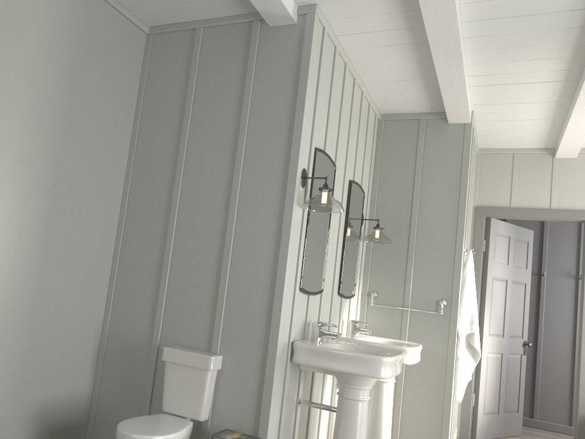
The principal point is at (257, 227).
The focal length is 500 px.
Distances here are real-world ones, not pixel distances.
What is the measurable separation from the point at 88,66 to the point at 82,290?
129 centimetres

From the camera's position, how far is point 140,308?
3042mm

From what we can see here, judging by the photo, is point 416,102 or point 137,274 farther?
point 416,102

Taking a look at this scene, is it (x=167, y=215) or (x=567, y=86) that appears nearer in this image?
(x=167, y=215)

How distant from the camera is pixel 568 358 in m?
5.53

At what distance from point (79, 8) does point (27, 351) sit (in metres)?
1.89

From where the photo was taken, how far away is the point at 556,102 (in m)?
3.73

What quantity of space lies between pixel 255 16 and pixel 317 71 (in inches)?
19.7

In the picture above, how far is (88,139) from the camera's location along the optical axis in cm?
294

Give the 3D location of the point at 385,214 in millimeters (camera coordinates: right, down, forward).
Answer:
(1086, -108, 4277)

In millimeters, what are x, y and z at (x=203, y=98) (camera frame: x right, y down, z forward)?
(-326, -786, 3084)

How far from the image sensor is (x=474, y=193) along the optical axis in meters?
4.96

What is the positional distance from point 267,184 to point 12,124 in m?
1.33

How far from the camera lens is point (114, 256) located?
3181mm

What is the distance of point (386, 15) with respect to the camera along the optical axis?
2873mm

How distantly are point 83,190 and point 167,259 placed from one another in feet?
2.07

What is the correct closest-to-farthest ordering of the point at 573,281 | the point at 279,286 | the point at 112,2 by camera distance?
the point at 279,286 → the point at 112,2 → the point at 573,281

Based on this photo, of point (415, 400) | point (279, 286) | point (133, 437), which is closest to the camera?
point (133, 437)

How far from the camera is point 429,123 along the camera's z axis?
4238mm

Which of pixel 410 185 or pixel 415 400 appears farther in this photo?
pixel 410 185

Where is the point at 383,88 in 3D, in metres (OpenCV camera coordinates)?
(0.97, -1.06, 3.87)

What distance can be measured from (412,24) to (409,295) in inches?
82.6

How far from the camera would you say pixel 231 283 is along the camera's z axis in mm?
2809
